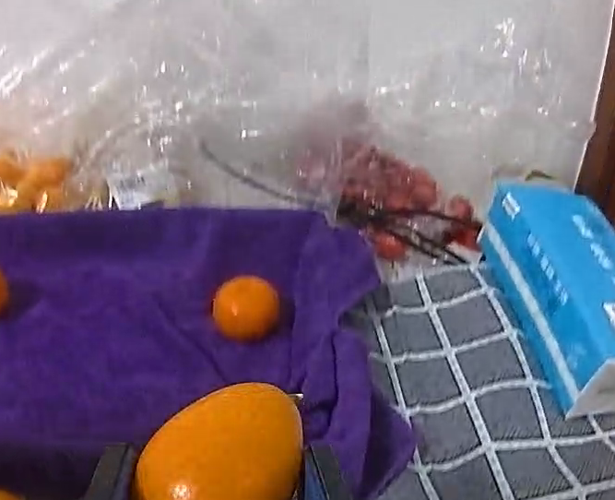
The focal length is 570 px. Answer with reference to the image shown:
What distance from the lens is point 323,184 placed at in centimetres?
41.4

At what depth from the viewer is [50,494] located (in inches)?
9.43

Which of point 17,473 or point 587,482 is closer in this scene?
point 17,473

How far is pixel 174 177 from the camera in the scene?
1.366ft

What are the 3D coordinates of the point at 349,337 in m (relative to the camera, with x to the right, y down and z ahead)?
(0.023, 0.047, 0.304)

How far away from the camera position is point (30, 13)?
377mm

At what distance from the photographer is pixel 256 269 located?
0.39 meters

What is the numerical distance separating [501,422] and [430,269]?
0.442 ft

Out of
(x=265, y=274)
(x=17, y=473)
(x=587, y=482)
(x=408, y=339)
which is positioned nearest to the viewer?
(x=17, y=473)

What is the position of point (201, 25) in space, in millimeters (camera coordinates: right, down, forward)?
(-68, -156, 365)

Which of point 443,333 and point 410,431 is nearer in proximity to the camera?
point 410,431

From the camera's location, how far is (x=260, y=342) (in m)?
0.34

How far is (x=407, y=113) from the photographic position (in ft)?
1.59

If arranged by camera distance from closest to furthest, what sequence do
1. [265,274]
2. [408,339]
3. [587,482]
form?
[587,482]
[408,339]
[265,274]

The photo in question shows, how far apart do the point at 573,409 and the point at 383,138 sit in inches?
11.08

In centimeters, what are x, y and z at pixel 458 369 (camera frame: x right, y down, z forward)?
(9.3, 7.0, 33.1)

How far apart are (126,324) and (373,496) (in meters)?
0.18

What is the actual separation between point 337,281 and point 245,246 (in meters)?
0.08

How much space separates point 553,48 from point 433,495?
1.223ft

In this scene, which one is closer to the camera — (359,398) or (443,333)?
(359,398)

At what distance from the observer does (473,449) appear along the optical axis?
28.2cm

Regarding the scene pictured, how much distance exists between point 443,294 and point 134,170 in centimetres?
24.1

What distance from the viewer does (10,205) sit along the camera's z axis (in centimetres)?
41.3
